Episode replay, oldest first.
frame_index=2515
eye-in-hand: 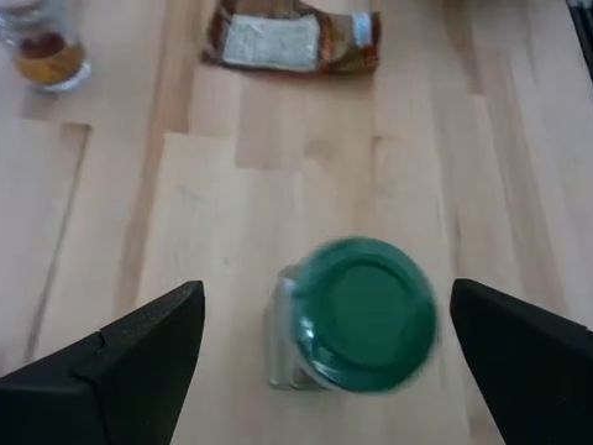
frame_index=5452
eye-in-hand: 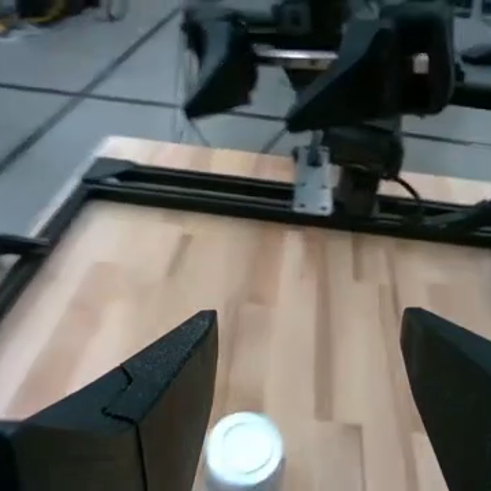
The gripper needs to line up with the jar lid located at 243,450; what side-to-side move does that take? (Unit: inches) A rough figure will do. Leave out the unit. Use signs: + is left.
1
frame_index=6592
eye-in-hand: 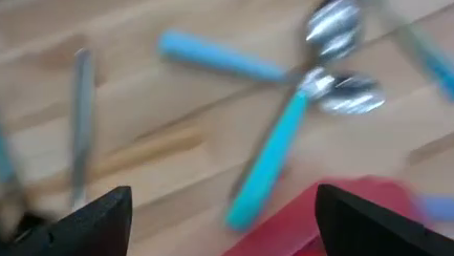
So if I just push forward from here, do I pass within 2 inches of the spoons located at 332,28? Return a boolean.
false
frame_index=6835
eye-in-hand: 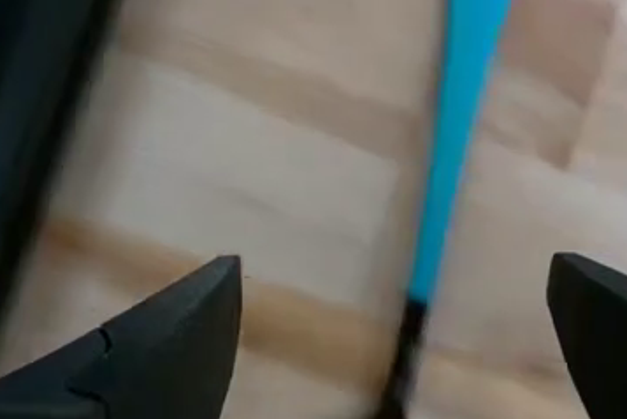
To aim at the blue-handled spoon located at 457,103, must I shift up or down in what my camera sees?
up
